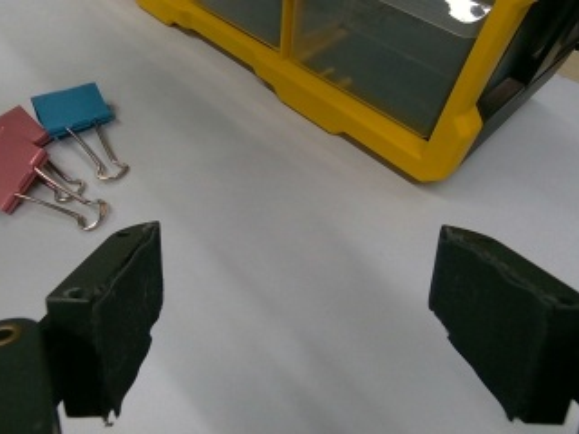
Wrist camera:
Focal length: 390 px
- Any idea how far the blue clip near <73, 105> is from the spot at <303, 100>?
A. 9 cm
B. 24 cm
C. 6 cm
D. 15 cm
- D.
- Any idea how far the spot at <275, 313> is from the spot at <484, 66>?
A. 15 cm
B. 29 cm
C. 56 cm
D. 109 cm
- A.
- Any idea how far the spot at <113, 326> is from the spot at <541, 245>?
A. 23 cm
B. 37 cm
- A.
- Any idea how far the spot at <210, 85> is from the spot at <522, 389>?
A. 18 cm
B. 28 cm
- B.
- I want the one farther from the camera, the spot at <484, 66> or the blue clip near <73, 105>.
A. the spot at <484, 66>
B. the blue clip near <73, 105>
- B.
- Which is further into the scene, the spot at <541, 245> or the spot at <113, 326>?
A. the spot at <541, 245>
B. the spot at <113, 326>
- A.
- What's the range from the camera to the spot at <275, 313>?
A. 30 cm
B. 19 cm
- B.
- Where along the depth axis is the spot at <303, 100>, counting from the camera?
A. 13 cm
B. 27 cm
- B.
